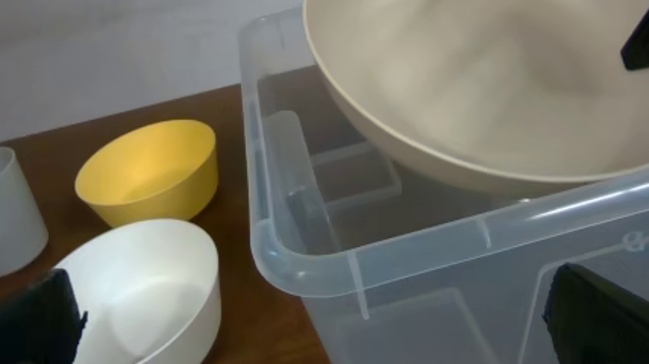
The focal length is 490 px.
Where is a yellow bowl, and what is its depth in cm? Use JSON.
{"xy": [150, 176], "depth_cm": 44.6}
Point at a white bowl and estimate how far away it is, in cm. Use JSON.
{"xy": [476, 3], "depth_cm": 31.3}
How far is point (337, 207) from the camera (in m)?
0.380
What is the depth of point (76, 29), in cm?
58.6
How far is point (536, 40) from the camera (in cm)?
30.2
